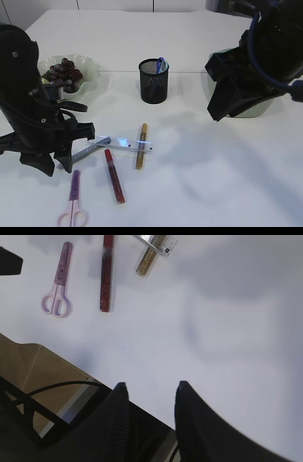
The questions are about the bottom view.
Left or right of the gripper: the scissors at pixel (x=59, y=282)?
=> My answer: left.
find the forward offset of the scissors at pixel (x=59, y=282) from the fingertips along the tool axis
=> Close to 29.5 cm.
